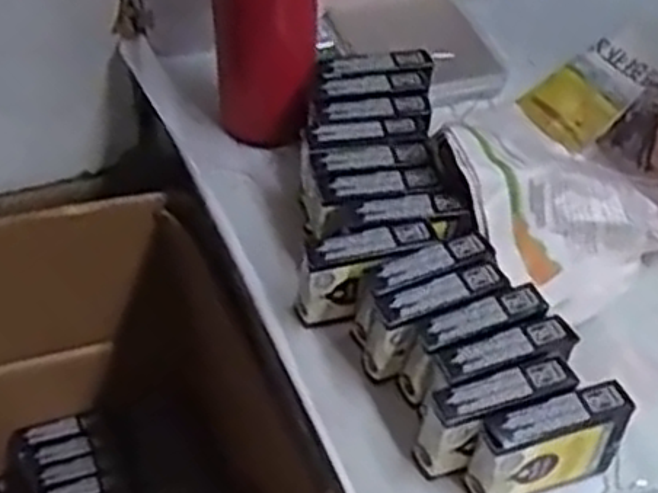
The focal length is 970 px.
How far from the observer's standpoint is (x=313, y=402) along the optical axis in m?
0.534

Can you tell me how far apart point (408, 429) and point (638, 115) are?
0.916ft

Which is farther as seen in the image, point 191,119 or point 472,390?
point 191,119

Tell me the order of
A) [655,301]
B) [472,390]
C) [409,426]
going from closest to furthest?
[472,390] < [409,426] < [655,301]

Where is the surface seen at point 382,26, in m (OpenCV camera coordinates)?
(0.043, -0.177, 0.784)

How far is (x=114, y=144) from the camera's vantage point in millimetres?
762

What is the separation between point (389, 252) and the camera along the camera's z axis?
1.706 ft

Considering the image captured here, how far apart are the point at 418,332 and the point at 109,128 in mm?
368

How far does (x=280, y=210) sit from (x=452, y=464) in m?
0.207

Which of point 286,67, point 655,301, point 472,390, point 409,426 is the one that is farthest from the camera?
point 286,67

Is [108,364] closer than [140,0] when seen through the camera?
No

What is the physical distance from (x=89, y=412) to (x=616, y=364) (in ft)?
1.437

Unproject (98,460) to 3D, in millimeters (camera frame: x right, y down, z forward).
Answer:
(-180, 167, 762)

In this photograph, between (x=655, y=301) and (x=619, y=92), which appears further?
(x=619, y=92)

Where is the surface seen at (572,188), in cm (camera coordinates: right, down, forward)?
(14.4, -3.4, 57.0)

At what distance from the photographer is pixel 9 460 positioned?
78.3 cm

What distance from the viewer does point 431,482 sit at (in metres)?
0.486

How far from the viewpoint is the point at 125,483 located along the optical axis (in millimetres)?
747

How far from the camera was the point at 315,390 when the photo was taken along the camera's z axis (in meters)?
0.537

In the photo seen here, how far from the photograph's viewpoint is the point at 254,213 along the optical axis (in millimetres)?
624

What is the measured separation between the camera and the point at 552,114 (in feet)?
2.275

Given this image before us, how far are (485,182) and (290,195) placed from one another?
13.6 cm

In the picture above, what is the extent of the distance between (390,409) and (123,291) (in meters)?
0.276
